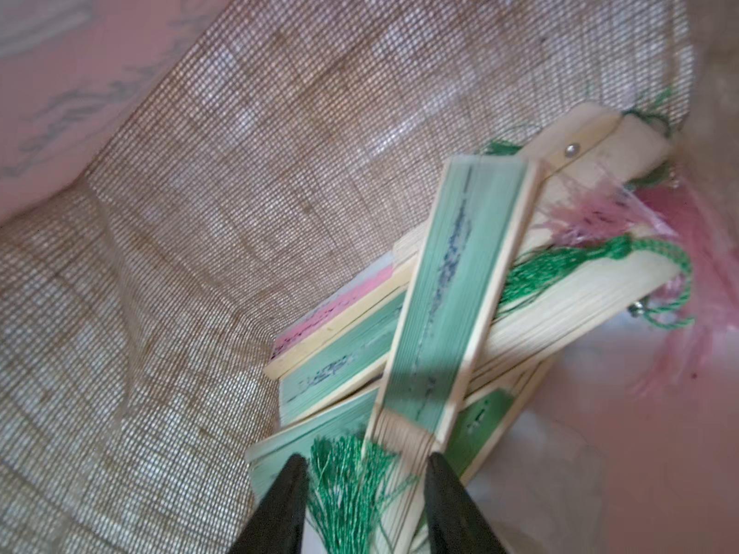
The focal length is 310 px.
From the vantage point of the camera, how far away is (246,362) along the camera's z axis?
8.33 inches

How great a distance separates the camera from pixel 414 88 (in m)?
0.155

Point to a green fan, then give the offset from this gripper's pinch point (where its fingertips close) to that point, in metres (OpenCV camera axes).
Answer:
[453, 287], offset (0.036, -0.050, 0.039)

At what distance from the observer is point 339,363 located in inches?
7.13

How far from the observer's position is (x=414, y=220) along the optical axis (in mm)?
200

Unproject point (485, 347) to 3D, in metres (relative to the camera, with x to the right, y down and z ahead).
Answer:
(0.048, 0.028, 0.127)

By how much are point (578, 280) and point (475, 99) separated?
96mm

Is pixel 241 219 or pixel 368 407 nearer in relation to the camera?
pixel 368 407

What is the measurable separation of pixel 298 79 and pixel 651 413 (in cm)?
19.7

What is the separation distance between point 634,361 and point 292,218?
182 mm

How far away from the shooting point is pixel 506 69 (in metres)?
0.149

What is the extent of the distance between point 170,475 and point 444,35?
0.240 meters

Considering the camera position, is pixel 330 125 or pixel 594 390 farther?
pixel 330 125

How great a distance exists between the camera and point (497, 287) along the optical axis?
0.401 feet

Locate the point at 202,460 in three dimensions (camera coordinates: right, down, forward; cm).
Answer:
(-9.3, 9.6, 16.9)

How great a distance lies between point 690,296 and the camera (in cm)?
12.5

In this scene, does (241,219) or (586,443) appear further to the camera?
(241,219)

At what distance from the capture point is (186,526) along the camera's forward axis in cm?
15.2
